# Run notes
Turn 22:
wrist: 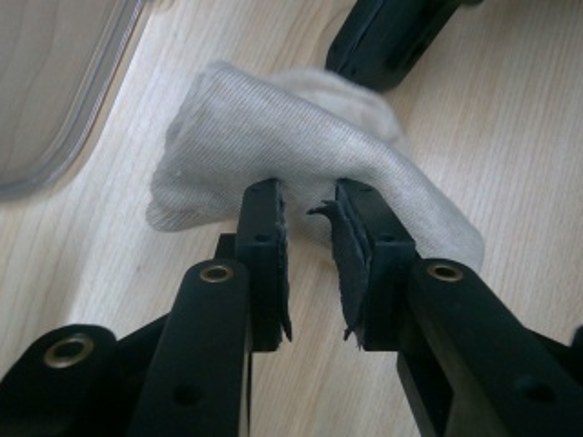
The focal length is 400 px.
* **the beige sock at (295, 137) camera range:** 3.3 inches
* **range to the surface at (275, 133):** 3.2 inches
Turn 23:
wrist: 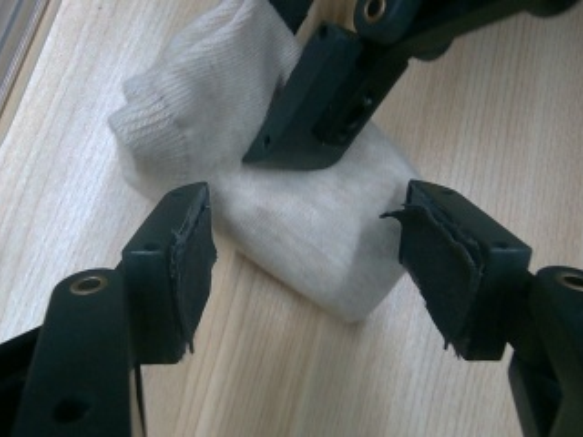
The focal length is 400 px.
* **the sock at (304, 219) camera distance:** 4.1 inches
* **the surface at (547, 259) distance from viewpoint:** 5.2 inches
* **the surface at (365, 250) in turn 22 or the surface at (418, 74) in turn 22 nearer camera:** the surface at (365, 250) in turn 22
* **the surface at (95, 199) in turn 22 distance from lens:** 5.7 inches
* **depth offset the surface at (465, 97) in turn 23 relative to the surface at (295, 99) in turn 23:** 2.0 inches
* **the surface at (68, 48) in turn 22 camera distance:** 6.1 inches
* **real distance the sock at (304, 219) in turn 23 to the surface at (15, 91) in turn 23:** 4.1 inches
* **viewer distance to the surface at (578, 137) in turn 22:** 6.1 inches
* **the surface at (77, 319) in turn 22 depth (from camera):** 5.5 inches
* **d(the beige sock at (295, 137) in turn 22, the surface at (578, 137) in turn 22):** 5.2 inches
